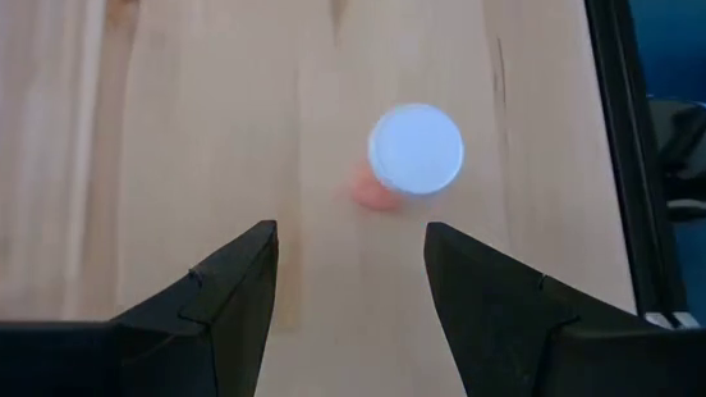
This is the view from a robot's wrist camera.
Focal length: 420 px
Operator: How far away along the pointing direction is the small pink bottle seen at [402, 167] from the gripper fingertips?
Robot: Something like 0.012 m.
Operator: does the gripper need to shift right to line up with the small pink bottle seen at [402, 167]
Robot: Yep
